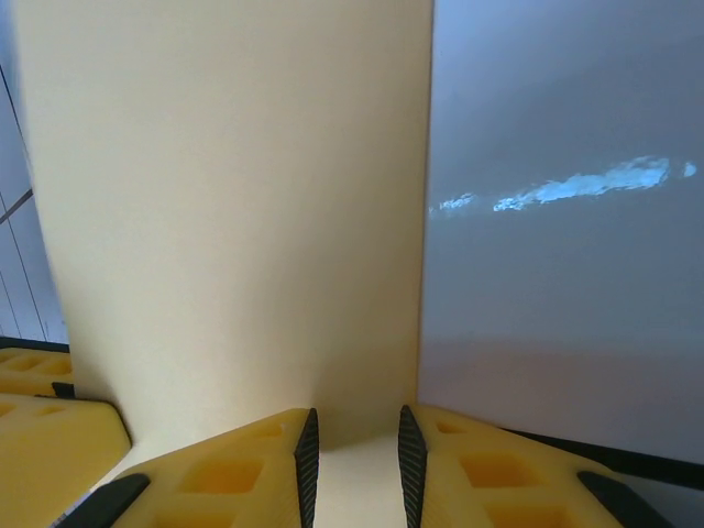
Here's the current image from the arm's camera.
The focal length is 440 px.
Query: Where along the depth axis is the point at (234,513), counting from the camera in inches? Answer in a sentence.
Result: From the lens, the point at (234,513) is about 2.2 in away.
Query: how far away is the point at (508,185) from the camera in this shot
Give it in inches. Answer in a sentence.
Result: From where the picture was taken, the point at (508,185) is about 2.6 in away.
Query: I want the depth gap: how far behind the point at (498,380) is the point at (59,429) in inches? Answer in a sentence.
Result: Relative to the camera, the point at (59,429) is deeper than the point at (498,380) by 1.3 in.
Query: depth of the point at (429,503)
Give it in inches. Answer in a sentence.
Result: From where the picture was taken, the point at (429,503) is about 2.7 in away.
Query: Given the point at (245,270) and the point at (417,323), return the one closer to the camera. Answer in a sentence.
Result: Of the two, the point at (245,270) and the point at (417,323), the one nearest the camera is the point at (417,323).
